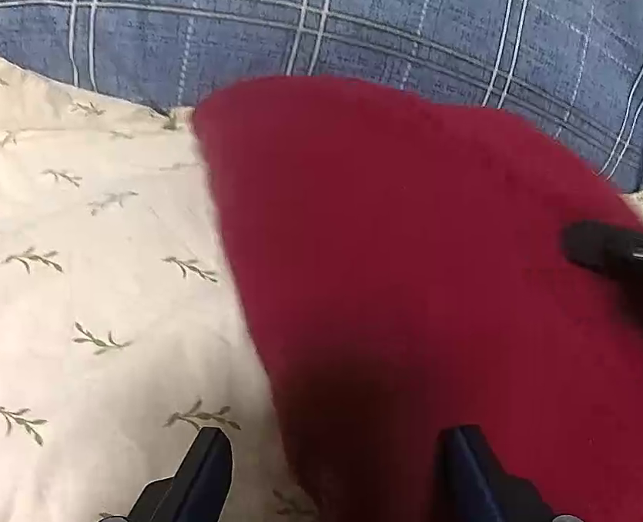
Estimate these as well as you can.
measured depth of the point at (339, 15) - 0.249 meters
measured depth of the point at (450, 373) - 0.142 meters
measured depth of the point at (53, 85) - 0.253 meters
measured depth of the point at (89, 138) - 0.251 meters
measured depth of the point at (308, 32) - 0.256 meters
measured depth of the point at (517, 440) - 0.135 meters
